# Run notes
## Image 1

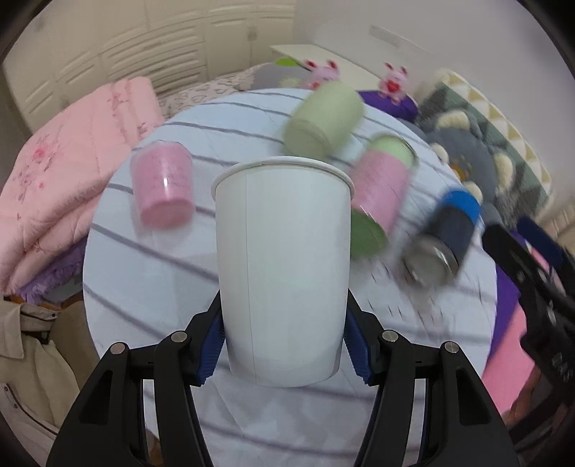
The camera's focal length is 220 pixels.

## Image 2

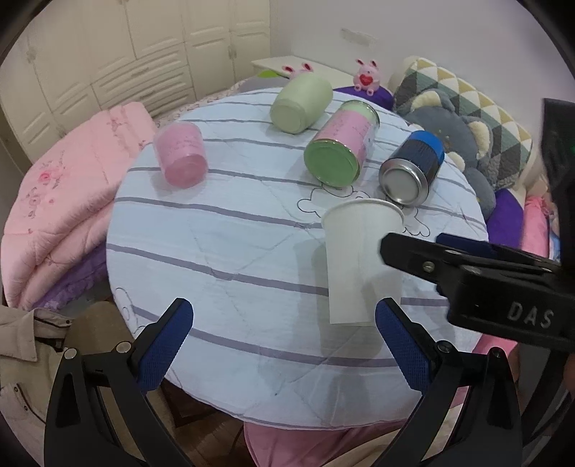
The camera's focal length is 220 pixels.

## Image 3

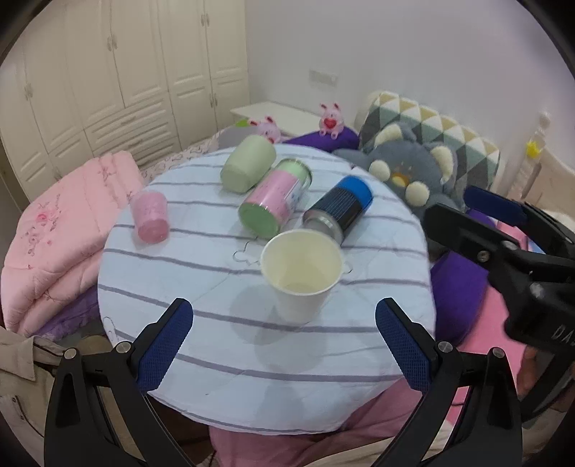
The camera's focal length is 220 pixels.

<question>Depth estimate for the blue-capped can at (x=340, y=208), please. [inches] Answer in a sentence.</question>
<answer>The depth is 11.0in.</answer>
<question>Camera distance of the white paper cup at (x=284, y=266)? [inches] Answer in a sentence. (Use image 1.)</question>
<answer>It's roughly 3.3in from the lens.</answer>
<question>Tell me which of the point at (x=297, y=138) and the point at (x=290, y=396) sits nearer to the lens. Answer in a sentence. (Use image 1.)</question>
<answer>The point at (x=290, y=396) is closer.</answer>
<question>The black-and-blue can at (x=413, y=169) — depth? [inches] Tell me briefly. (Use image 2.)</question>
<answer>Somewhere near 7.8in.</answer>
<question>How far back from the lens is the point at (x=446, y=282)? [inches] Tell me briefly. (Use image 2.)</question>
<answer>Maybe 2.8in.</answer>
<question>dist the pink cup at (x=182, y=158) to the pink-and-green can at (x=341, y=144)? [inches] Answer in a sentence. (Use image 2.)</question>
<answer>I get 6.8in.</answer>
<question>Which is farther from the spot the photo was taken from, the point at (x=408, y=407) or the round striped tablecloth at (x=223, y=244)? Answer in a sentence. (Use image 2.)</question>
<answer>The farther one is the round striped tablecloth at (x=223, y=244).</answer>
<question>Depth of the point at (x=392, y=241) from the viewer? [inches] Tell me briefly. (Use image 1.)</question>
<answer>8.6in, roughly.</answer>
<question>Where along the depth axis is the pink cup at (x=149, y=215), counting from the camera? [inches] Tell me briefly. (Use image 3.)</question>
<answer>11.4in or so.</answer>
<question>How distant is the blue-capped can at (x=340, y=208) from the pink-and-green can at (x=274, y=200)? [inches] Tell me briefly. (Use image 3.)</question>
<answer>About 3.4in, straight-line.</answer>
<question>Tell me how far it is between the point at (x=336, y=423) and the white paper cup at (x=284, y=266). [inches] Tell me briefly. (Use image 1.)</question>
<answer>~6.3in</answer>
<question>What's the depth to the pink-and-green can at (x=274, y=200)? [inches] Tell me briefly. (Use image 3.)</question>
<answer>Around 11.5in.</answer>
